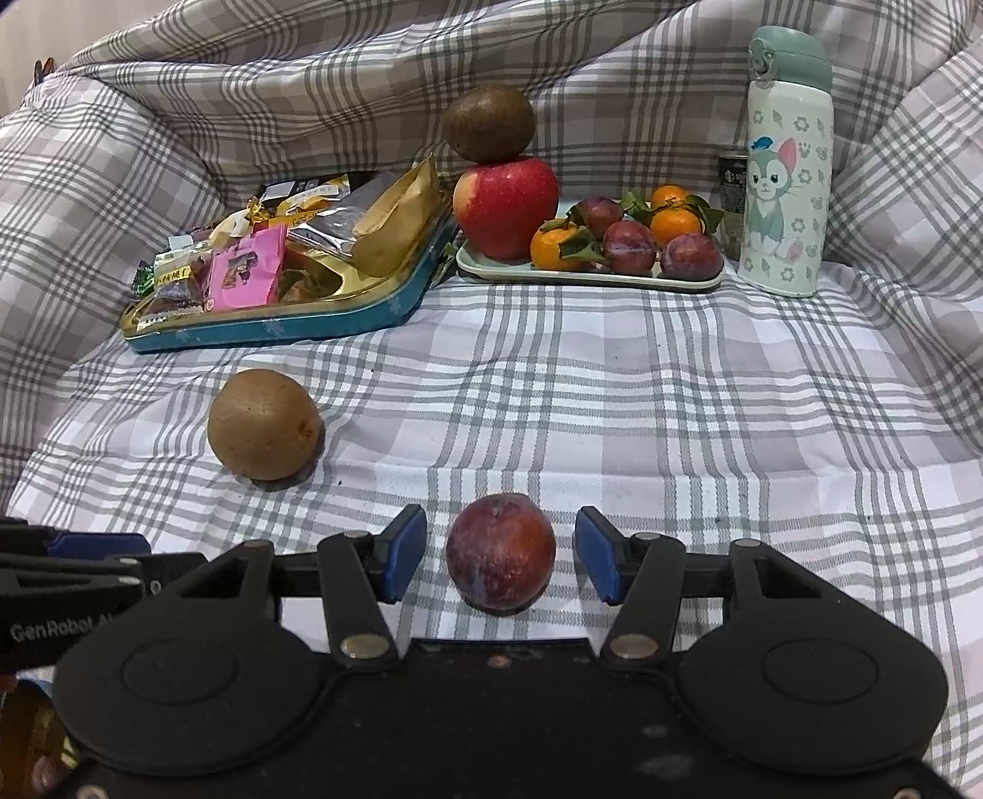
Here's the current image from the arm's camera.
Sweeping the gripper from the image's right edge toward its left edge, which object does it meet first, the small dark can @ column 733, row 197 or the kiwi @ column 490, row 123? The small dark can.
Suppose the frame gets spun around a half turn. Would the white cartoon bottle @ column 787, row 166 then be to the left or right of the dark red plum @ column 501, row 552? Left.
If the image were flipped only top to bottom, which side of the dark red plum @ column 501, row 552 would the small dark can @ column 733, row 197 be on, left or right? Right.
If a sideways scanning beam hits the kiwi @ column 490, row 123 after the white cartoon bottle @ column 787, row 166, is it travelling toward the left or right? Left.
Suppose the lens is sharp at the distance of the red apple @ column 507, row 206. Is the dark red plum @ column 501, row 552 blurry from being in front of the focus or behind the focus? In front of the focus.
